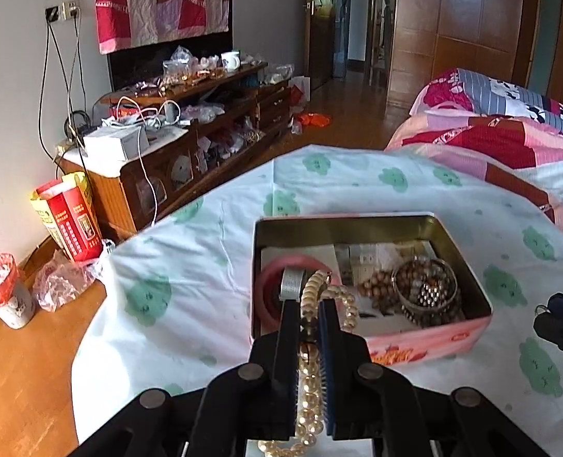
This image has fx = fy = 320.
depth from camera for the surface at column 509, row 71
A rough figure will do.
82 inches
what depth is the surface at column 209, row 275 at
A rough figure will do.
12 inches
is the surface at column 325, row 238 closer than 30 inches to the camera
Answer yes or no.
yes
